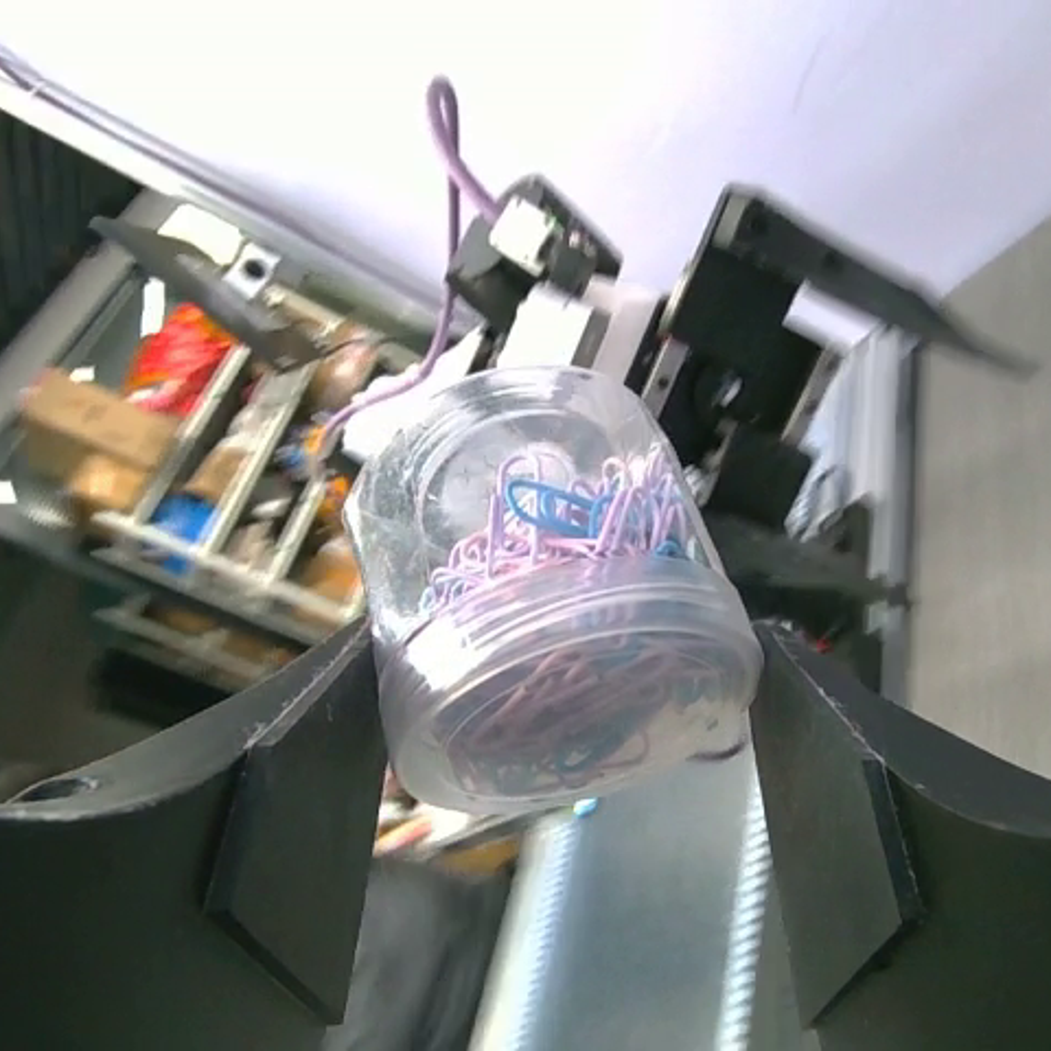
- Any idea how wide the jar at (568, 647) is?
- 5.3 centimeters.
